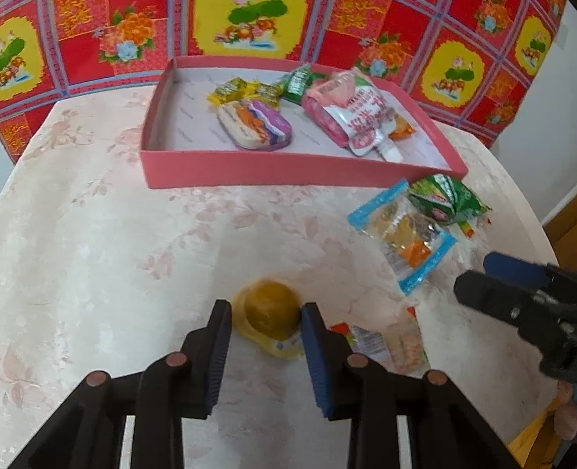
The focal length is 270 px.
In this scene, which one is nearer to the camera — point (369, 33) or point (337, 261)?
point (337, 261)

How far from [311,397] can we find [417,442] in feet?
0.230

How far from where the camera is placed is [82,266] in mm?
120

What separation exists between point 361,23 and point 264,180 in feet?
0.760

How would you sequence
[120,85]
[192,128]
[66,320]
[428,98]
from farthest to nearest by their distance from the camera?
[428,98] → [120,85] → [192,128] → [66,320]

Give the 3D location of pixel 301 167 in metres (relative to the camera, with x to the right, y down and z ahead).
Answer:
(0.009, -0.044, 0.173)

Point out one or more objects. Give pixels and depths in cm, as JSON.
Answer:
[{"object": "pink tray", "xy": [275, 168], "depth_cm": 16.9}, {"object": "yellow jelly cup", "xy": [270, 307], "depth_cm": 11.7}]

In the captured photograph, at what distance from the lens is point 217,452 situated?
0.293ft

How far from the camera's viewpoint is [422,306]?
6.22 inches

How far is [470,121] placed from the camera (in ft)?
1.205

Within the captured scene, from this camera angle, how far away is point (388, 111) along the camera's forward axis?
22.1 centimetres

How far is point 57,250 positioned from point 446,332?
0.257 meters

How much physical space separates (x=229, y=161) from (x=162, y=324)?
0.330ft

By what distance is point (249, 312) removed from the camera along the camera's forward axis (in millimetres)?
118

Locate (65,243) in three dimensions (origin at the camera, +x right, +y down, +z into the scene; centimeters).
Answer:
(-13.6, 0.5, 12.4)

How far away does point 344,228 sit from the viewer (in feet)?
0.584

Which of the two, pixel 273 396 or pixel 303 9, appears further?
pixel 303 9

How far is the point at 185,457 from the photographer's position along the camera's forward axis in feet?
0.276
